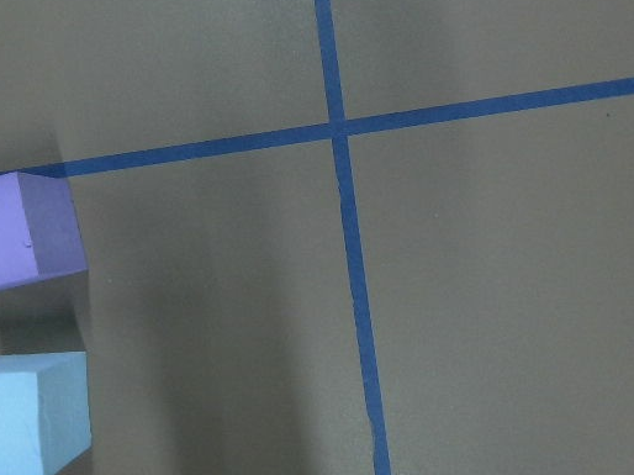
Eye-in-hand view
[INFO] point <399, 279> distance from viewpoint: 36.2 cm
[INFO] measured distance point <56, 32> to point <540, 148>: 32.3 cm
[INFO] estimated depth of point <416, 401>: 36.3 cm
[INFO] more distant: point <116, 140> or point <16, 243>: point <116, 140>
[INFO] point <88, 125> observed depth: 37.0 cm
